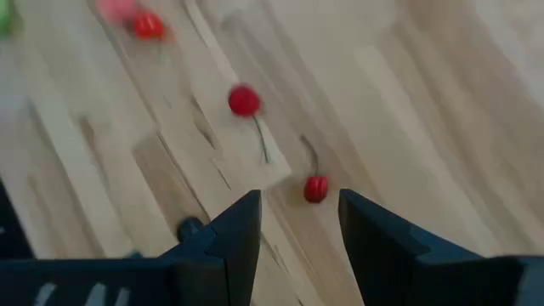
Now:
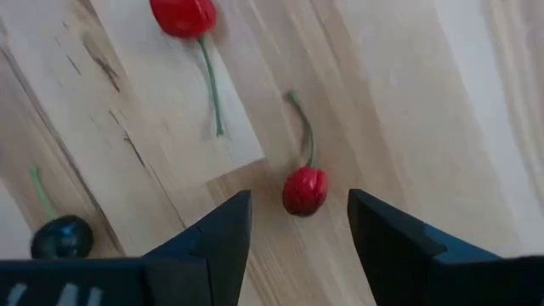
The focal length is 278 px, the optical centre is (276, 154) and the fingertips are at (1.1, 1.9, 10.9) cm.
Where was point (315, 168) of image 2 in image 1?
[320, 175]
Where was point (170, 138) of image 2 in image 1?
[240, 169]
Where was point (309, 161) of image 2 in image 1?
[316, 171]
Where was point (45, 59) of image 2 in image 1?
[177, 135]
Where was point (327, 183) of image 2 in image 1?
[328, 184]
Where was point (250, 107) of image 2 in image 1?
[282, 147]
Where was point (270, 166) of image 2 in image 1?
[296, 177]
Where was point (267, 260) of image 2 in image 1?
[299, 232]
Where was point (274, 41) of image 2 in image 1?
[291, 112]
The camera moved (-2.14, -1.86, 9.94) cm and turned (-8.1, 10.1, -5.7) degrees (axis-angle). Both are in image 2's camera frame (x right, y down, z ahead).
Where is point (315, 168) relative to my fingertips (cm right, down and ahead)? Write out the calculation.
In image 1: (320, 175)
Lens distortion: small
Corrected for the turn = (320, 175) rotated by (8.1, -10.1, 5.7) degrees = (270, 137)
Disparity in x = 270 - 315 = -45 px
Pixels from centre = 270 - 276 = -6 px
Depth = (focal length × move right - pixels from centre × move ahead) / disparity = (278 × (-2.14) - (-6) × 9.94) / (-45) = (-594.92 - (-59.64)) / (-45) = -535.28 / (-45) = 11.9 cm
Right of the camera = (x - centre x) × depth / focal length = (315 - 276) × 11.9 / 278 = 1.7 cm
Down from the camera = (y - centre y) × depth / focal length = (168 - 154) × 11.9 / 278 = 0.6 cm
From the fingertips = (right, down, depth) - fingertips = (1.7, 0.6, 11.9) - (1.1, 1.9, 10.9) = (0.6, -1.3, 1.0) cm
Would the fingertips close on that exact spot? maybe
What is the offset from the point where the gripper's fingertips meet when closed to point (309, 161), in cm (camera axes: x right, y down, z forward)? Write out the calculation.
In image 1: (316, 171)
Lens distortion: small
Corrected for the turn = (316, 171) rotated by (8.1, -10.1, 5.7) degrees = (267, 133)
Disparity in x = 267 - 309 = -42 px
Pixels from centre = 267 - 276 = -9 px
Depth = (focal length × move right - pixels from centre × move ahead) / disparity = (278 × (-2.14) - (-9) × 9.94) / (-42) = (-594.92 - (-89.46)) / (-42) = -505.46 / (-42) = 12.0 cm
Right of the camera = (x - centre x) × depth / focal length = (309 - 276) × 12.0 / 278 = 1.4 cm
Down from the camera = (y - centre y) × depth / focal length = (161 - 154) × 12.0 / 278 = 0.3 cm
From the fingertips = (right, down, depth) - fingertips = (1.4, 0.3, 12.0) - (1.1, 1.9, 10.9) = (0.3, -1.6, 1.1) cm
Would the fingertips close on that exact spot? no
